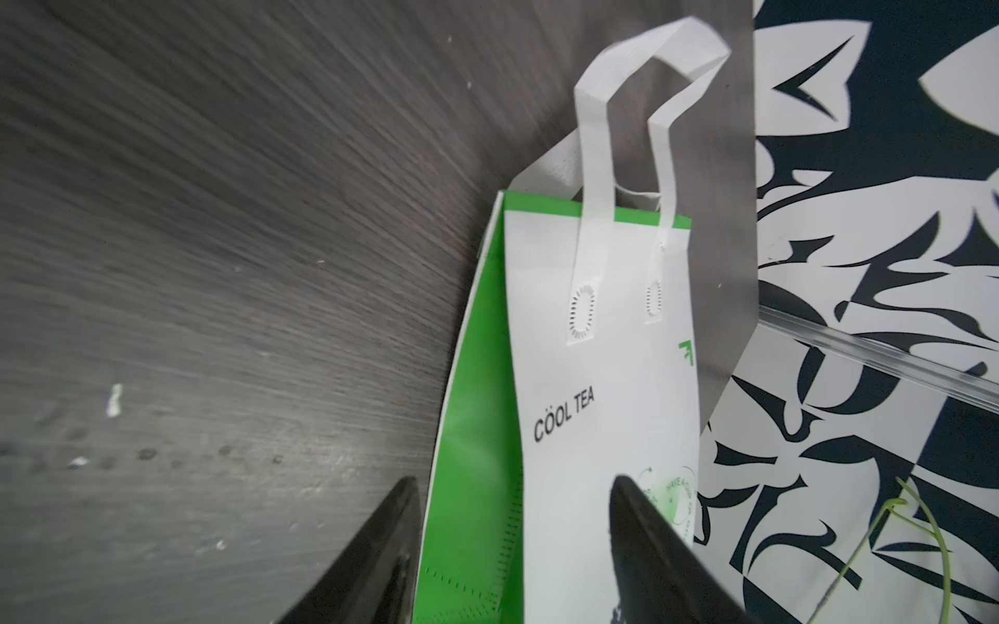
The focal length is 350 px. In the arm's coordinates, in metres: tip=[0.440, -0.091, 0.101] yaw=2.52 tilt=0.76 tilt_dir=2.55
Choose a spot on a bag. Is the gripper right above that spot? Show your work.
Bag: pixel (580, 269)
Where the gripper would land: (380, 366)
Offset right in the image ≈ 0.092 m
Offset up in the image ≈ 0.026 m
Image right, in the arm's axes = (cos(yaw), sin(yaw)) = (cos(2.52), sin(2.52)) = (-0.813, 0.582)
Image up, in the arm's axes = (-sin(yaw), cos(yaw)) = (-0.582, -0.813)
Move = offset right × image right + offset up × image up = 0.092 × (-0.813, 0.582) + 0.026 × (-0.582, -0.813) = (-0.090, 0.032) m
Target = tip + move = (0.440, -0.091) + (-0.090, 0.032) = (0.350, -0.059) m
Distance to move = √((-0.090)² + 0.032²) = 0.096 m
Lined up (within 0.02 m)? 0.096 ≥ 0.02, so no
